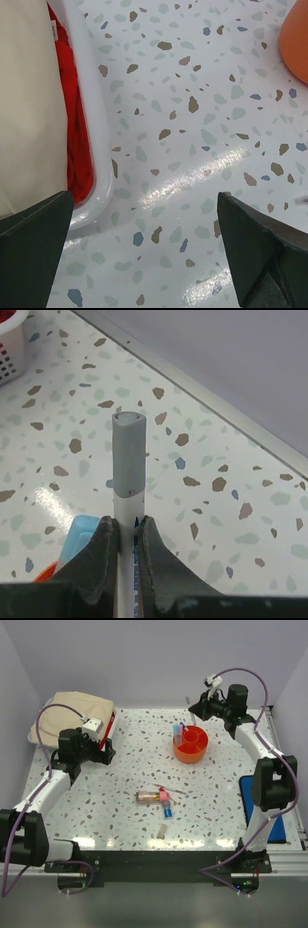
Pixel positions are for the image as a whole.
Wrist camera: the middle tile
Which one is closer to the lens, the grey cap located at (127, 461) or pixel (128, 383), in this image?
grey cap located at (127, 461)
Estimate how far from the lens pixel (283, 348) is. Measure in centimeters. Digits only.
34.6
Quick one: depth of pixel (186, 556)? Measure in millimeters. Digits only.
353
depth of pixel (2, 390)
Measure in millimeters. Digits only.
472
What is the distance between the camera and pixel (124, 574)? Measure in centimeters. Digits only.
13.9
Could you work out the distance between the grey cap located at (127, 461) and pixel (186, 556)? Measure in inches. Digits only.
9.6
